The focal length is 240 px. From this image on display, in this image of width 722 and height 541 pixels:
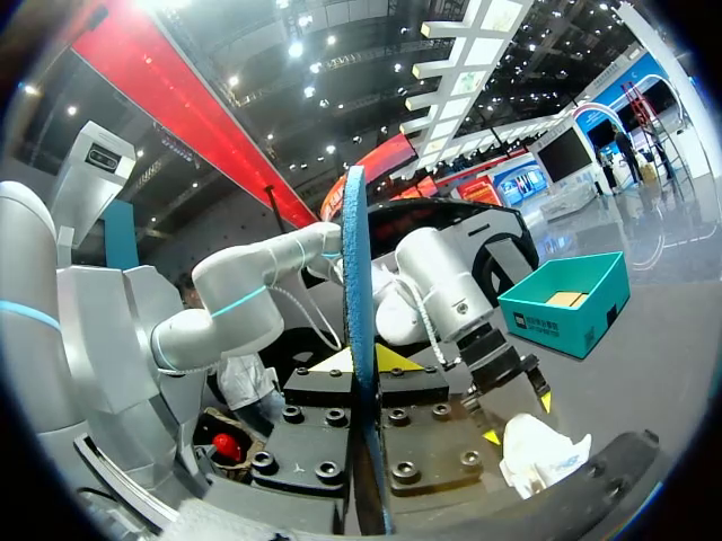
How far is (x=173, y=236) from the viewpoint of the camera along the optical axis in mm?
6350

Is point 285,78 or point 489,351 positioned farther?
point 285,78

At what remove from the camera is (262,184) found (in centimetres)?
635.7

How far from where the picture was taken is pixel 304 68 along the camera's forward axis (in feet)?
13.685

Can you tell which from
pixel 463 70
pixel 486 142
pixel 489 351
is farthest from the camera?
pixel 486 142

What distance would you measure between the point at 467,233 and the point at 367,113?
554.4 cm

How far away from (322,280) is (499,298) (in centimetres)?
221.0

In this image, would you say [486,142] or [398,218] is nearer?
[398,218]

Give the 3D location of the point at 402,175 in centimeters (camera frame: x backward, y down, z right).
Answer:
(-768.5, -285.9, 121.0)

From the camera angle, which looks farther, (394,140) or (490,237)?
(394,140)

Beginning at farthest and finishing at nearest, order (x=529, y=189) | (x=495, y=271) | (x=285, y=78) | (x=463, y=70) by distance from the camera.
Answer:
(x=529, y=189) → (x=463, y=70) → (x=285, y=78) → (x=495, y=271)

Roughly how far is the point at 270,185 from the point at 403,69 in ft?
16.976

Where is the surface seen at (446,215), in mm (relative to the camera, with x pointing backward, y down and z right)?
(-2730, -528, 957)

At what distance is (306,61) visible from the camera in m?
4.008

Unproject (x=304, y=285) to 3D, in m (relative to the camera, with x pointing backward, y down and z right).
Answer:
(-2.632, 0.292, -0.702)

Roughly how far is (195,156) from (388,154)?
573.9 cm

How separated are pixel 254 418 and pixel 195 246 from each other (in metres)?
7.249

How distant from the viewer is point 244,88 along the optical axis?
394.5 centimetres

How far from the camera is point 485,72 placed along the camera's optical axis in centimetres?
513.5

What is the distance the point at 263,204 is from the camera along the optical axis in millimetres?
6842

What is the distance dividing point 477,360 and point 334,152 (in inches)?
310.23

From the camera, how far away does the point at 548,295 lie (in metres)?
0.715

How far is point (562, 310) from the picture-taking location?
1.308ft
